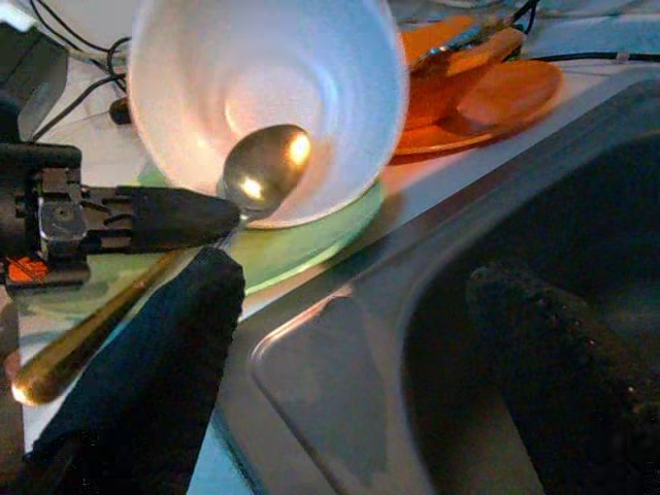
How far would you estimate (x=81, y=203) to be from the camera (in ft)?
0.511

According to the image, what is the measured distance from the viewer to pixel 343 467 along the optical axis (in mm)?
134

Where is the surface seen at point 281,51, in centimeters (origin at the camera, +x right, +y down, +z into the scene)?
(-3.2, -12.6, 27.1)

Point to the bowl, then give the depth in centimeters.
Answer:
(308, 83), 27.4 centimeters

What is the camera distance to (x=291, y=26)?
0.264 meters

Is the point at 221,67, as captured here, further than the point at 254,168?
Yes

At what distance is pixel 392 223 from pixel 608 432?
18.9 centimetres

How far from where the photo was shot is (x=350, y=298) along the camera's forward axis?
198 mm

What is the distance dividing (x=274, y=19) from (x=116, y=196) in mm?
164

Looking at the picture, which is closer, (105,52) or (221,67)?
(221,67)

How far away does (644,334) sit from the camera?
344mm

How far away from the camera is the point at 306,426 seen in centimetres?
14.9

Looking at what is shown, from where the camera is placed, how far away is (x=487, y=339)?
0.309 ft

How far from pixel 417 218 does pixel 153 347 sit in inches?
7.81

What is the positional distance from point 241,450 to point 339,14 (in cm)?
23.5

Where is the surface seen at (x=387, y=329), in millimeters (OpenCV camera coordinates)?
(26, 38, 181)

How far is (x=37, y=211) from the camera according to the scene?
5.74 inches

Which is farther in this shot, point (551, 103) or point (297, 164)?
point (551, 103)
